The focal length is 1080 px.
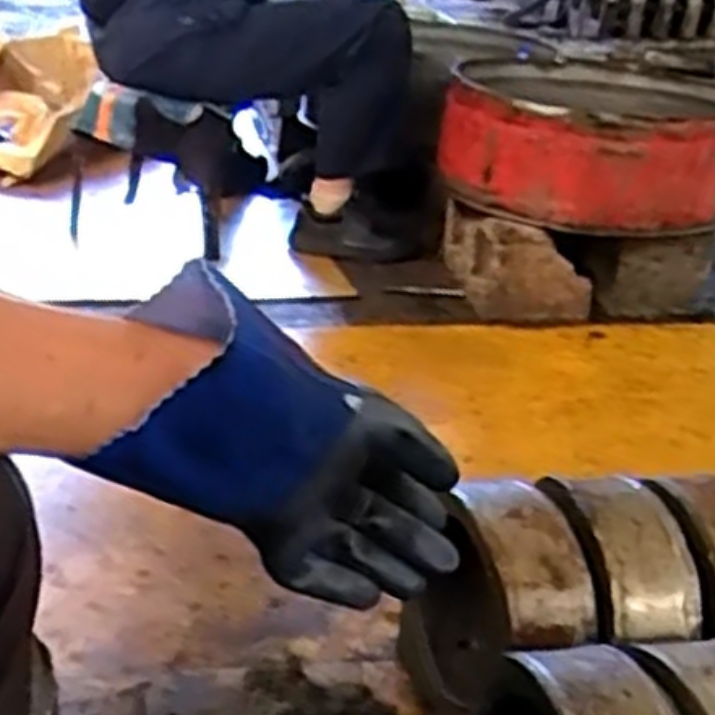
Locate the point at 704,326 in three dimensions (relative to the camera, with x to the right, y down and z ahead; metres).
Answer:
(0.683, -0.059, 2.152)

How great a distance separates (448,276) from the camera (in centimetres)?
228.9

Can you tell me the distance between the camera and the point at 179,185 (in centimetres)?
263.2

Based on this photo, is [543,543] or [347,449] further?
[543,543]

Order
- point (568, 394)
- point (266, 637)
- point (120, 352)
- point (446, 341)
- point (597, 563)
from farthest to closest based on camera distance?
point (446, 341) → point (568, 394) → point (266, 637) → point (597, 563) → point (120, 352)

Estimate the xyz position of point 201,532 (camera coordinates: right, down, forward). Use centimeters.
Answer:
(-19.2, 21.6, 132.3)

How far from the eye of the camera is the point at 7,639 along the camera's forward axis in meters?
0.47

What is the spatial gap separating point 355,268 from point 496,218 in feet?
1.65

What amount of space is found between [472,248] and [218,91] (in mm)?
608

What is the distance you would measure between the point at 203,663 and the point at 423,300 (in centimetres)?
126.1

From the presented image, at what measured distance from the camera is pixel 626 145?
1908mm

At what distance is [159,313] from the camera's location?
52.0 cm

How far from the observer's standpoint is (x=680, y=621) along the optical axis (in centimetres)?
90.4

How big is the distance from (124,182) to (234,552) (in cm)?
154.9

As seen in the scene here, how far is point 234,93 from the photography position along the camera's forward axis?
7.383 ft

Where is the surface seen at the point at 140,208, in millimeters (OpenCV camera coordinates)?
(-526, -358, 2671)

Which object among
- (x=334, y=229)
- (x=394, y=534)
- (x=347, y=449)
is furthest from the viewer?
(x=334, y=229)

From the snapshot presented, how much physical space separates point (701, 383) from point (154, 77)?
4.097 feet

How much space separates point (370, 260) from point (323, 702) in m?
1.57

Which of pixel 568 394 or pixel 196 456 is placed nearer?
pixel 196 456

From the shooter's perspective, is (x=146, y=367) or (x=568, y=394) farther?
(x=568, y=394)

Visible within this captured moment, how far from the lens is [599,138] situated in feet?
6.29

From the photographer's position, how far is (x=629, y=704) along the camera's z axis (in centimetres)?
70.4
